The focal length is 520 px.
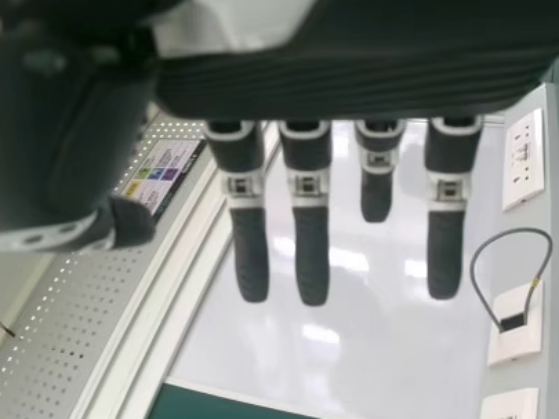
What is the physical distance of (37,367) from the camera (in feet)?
3.23

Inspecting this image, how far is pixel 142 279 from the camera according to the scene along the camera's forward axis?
106.3 cm

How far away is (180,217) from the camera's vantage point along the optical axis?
3.814 feet

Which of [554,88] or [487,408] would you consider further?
[554,88]

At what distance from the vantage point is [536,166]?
2.771ft

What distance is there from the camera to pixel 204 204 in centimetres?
117.1

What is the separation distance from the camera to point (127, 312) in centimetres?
100.5

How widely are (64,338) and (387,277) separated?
2.186 feet

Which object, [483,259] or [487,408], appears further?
[483,259]

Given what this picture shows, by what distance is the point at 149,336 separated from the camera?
945 mm

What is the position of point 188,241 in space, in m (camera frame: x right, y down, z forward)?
(-0.195, 0.067, 1.100)

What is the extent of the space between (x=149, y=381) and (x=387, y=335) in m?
0.42

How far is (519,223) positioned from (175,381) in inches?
25.46

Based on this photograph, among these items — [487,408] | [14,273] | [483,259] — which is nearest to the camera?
[487,408]

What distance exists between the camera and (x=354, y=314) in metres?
0.86

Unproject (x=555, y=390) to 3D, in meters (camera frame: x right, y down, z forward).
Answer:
(0.337, 0.220, 0.555)

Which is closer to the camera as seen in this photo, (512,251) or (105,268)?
(512,251)

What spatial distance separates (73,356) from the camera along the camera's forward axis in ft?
3.20

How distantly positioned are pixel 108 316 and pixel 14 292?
28.2cm

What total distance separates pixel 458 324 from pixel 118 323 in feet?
2.12

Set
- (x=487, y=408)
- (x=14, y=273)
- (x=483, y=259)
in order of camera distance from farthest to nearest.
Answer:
(x=14, y=273) → (x=483, y=259) → (x=487, y=408)

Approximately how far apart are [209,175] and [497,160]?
2.156 ft

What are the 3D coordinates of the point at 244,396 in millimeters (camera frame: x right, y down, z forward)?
(-60, 301, 806)
